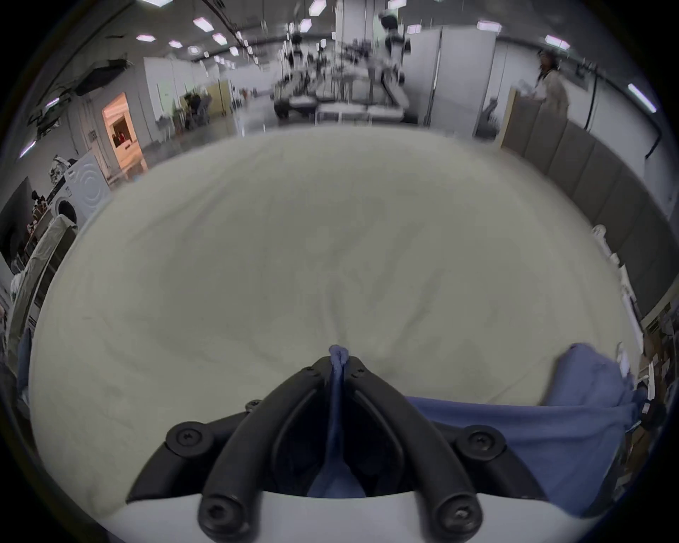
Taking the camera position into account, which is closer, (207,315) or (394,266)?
(207,315)

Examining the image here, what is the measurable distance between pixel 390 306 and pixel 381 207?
5.28 inches

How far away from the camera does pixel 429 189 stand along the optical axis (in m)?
0.275

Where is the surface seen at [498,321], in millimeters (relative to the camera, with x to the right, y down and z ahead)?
(131, 41, 129)

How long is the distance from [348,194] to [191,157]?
0.563 metres

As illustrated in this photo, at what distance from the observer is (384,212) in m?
0.230

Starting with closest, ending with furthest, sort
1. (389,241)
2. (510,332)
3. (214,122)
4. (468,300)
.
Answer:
1. (510,332)
2. (468,300)
3. (389,241)
4. (214,122)

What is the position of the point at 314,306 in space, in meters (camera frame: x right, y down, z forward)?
(-0.019, 0.027, 0.154)

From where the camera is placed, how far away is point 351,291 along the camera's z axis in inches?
6.44

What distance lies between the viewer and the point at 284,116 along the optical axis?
255.4cm

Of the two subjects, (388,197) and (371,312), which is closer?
(371,312)

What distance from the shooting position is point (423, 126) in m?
2.516

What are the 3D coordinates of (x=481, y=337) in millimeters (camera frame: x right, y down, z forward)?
(108, 50, 123)

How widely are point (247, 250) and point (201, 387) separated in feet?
0.440

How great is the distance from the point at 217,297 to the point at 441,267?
0.210 metres

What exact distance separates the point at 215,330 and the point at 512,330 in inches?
9.63

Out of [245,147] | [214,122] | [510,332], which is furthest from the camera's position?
[214,122]

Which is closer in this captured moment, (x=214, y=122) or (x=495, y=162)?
(x=495, y=162)

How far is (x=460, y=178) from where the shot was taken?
12.66 inches

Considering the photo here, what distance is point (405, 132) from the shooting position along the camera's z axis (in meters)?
0.545

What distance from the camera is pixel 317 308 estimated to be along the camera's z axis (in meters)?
0.153

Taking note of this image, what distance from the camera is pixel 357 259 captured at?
7.24 inches

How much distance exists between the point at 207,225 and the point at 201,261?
0.065m
